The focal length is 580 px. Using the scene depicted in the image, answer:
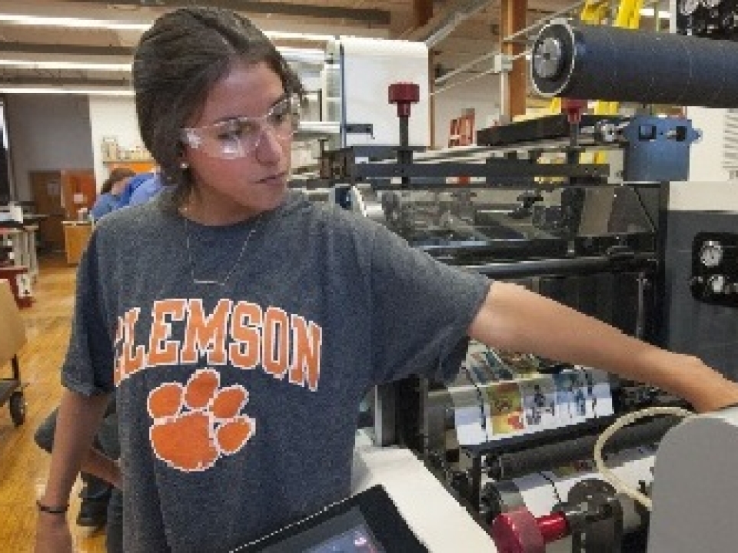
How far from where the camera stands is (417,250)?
2.77ft

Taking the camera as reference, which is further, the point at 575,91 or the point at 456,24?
the point at 456,24

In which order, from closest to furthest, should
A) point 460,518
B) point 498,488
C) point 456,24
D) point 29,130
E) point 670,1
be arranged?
1. point 460,518
2. point 498,488
3. point 670,1
4. point 456,24
5. point 29,130

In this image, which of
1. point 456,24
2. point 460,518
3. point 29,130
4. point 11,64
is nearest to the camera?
point 460,518

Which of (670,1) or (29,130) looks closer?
(670,1)

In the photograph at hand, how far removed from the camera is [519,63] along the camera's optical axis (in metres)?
4.65

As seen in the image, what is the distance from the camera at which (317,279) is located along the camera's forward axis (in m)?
0.82

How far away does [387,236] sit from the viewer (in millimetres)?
840

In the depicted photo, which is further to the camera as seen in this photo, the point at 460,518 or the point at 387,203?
the point at 387,203

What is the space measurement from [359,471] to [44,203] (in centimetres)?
1312

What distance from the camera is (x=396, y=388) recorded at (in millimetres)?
1000

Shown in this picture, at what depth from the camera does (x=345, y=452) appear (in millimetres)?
843

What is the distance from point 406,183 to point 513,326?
0.42 m

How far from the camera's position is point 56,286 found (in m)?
8.01

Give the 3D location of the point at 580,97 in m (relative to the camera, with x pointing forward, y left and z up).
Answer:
(0.54, -0.20, 0.17)

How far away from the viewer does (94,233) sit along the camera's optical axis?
957 millimetres

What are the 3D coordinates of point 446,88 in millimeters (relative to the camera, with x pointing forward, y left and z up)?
(6835, -909, 2204)

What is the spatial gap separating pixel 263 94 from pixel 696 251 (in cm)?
78

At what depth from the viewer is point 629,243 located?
1.13m

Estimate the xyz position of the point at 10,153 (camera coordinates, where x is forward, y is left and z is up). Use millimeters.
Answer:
(11826, 7106, 2446)

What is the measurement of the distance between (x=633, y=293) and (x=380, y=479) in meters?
0.62

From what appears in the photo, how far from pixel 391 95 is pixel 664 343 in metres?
0.73

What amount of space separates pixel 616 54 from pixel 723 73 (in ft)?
0.42
